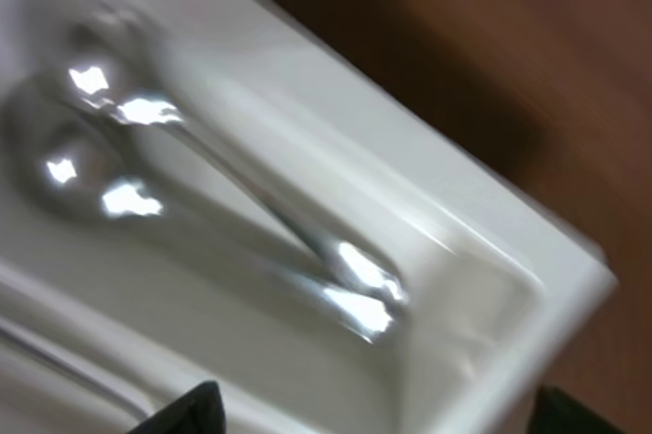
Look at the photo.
Judging by eye, the spoon at 64,148 is 7.2 in from the camera.
The alignment correction needed for the spoon at 64,148 in the end effector's frame is 5.1 in to the left and 1.2 in up.
